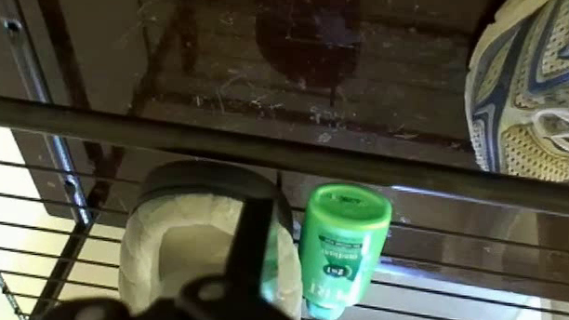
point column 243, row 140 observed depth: 31.0 centimeters
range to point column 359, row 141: 52.2 centimeters
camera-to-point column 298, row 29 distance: 44.6 centimeters
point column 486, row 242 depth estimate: 58.9 centimeters
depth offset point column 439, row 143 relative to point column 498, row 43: 11.9 centimeters
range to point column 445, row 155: 51.5 centimeters
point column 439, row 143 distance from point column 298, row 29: 14.3 centimeters
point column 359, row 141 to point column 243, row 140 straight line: 22.6 centimeters
